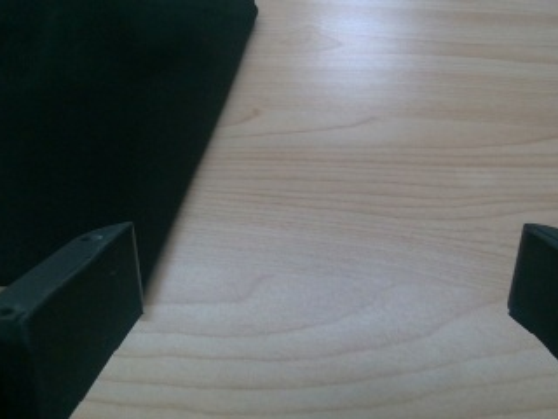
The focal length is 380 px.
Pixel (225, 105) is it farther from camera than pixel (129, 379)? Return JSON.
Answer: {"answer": true}
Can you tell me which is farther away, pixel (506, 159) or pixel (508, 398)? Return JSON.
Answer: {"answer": "pixel (506, 159)"}
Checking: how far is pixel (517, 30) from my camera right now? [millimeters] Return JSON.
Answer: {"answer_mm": 243}
